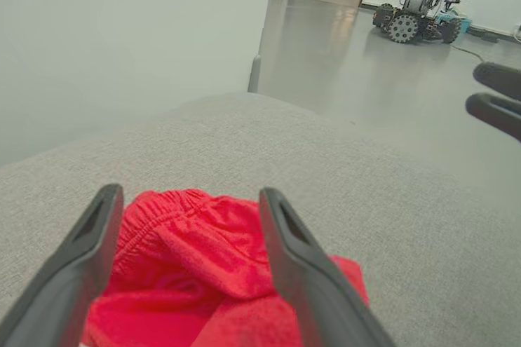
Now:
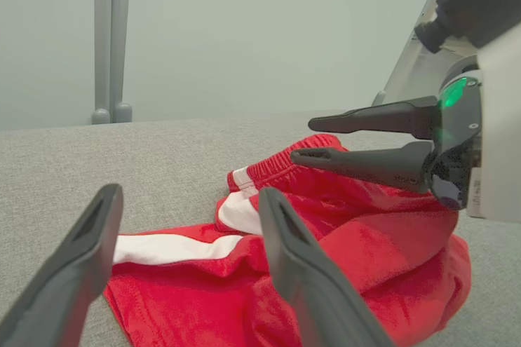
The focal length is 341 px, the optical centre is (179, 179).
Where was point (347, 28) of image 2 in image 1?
[203, 1]
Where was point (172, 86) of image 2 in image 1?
[23, 106]
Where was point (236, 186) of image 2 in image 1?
hidden
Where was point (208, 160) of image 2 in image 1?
[43, 225]
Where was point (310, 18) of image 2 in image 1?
out of view
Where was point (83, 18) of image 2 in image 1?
out of view
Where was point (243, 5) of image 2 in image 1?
out of view
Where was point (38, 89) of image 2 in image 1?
out of view
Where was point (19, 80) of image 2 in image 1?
out of view
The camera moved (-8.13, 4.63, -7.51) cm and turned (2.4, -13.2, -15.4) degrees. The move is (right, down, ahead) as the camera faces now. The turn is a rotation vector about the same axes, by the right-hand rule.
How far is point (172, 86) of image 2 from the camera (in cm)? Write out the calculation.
Match in image 1: (23, 106)
Lens distortion: small
Without the rotation = (23, 106) rotated by (-2.4, 13.2, 15.4) degrees = (131, 99)
Disparity in x = 131 − 172 = -41 px
Pixels from centre = 131 − 179 = -48 px
Depth = (focal length × move right − pixels from centre × move ahead) ÷ disparity = (341 × (-8.13) − (-48) × (-7.51)) ÷ (-41) = (-2772.33 − 360.48) ÷ (-41) = -3132.81 ÷ (-41) = 76.4 cm
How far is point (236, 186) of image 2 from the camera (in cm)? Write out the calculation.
Match in image 1: hidden, so can't triangulate
Depth ≈ 28.6 cm
